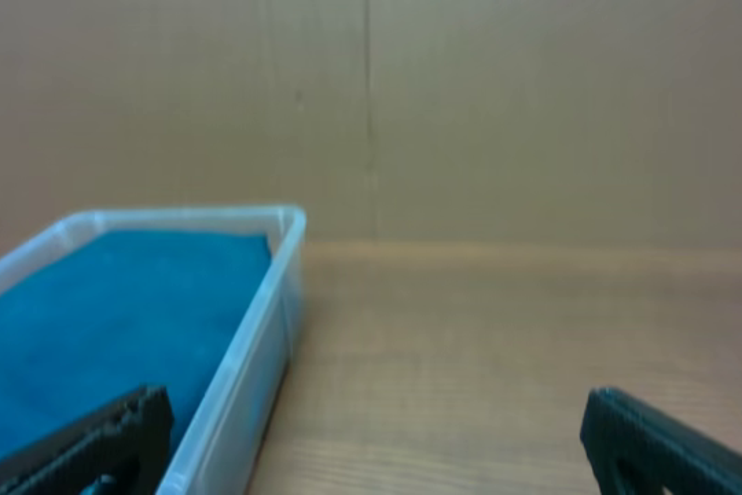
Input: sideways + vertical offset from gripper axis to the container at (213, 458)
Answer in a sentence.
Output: It's 97mm to the left and 152mm down in the gripper's frame.
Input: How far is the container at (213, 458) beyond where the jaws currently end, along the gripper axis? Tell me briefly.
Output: Still 114mm.
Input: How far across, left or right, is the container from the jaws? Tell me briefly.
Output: 97mm to the left, more or less.
